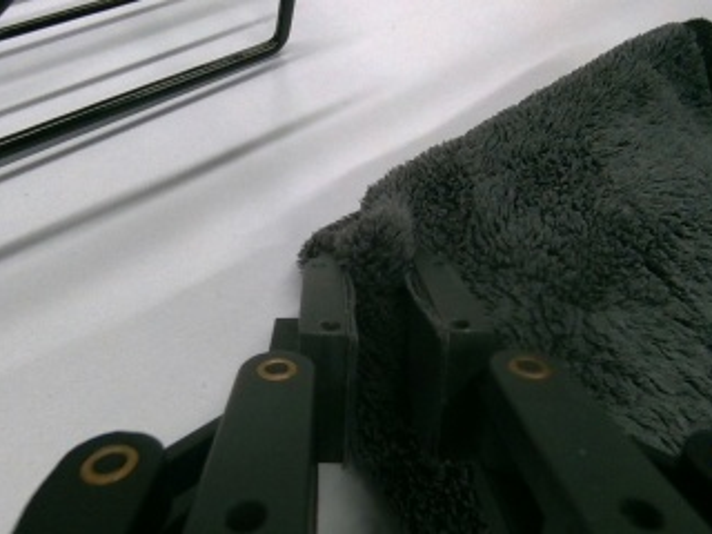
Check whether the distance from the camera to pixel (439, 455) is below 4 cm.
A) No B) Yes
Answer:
A
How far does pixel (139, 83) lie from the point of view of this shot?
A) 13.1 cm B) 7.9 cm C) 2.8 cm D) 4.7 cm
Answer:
A
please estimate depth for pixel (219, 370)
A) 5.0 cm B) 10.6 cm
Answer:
B
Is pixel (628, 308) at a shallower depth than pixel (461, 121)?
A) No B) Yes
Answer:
B
